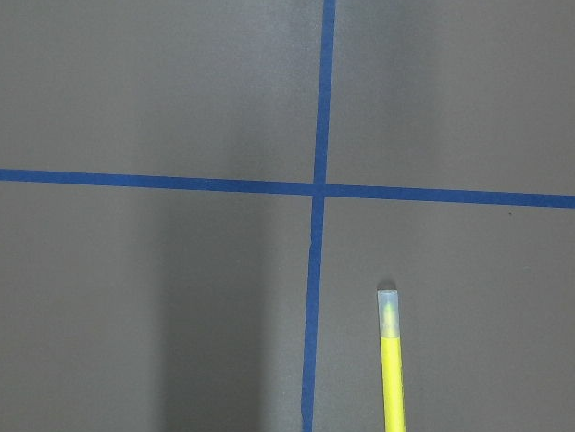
(1) camera to the spot at (x=498, y=400) distance pls
Solution: 343 mm
(2) In this picture, how far from the camera is the spot at (x=394, y=91)?
Solution: 349 mm
(3) What depth would a depth sensor at the camera report for the spot at (x=6, y=60)?
Solution: 366 mm
(4) What's the camera depth reading for the spot at (x=445, y=185)?
Solution: 346 mm
(5) So how far away from us is the spot at (x=326, y=127) in this picture?
Solution: 351 mm
(6) Find the distance between the spot at (x=0, y=422) and the camera.
Solution: 363 mm
(7) Estimate the camera's range to the spot at (x=177, y=230).
Solution: 357 mm
